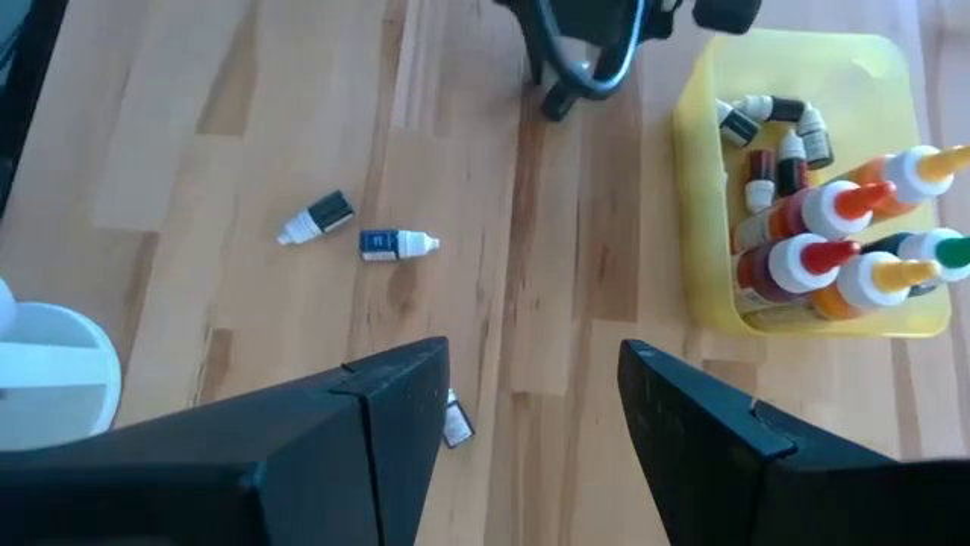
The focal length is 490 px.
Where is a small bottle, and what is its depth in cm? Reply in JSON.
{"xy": [388, 244], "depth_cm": 30.0}
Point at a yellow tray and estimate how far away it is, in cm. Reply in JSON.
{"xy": [843, 70], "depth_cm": 32.7}
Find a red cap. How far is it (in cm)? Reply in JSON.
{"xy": [823, 255], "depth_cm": 22.4}
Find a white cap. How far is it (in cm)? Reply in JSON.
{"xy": [760, 188], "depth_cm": 32.9}
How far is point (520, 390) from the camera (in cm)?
30.6
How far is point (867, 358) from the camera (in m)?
0.327
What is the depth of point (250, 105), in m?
0.328
